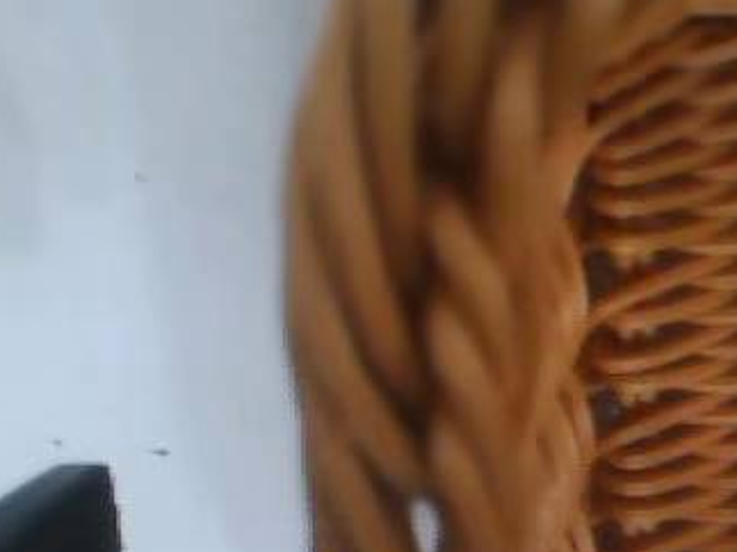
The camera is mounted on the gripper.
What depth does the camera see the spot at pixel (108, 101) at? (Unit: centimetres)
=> roughly 16.2 cm
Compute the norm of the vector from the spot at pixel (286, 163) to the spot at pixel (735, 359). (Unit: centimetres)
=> roughly 6.8 cm
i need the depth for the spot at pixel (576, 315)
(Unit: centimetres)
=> roughly 15.0 cm
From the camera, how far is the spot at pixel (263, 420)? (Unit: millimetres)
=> roughly 178 mm
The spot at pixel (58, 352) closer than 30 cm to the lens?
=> yes
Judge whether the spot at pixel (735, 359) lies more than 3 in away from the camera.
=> yes
